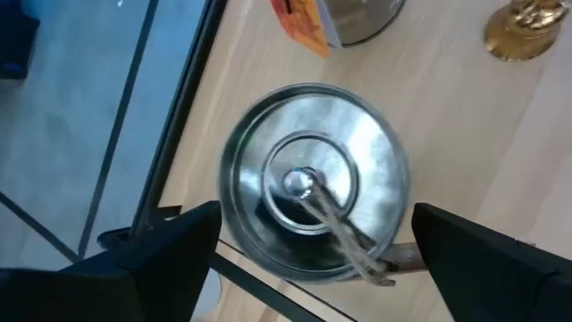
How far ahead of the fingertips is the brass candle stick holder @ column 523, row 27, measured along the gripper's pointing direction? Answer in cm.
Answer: Around 5.6 cm to go.
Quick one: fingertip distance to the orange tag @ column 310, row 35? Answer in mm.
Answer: Estimated at 88 mm.
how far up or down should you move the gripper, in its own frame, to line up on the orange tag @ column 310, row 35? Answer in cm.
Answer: Go 6.6 cm up.
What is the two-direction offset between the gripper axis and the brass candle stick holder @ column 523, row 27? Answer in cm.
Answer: Shift 10.3 cm right and 7.0 cm up.
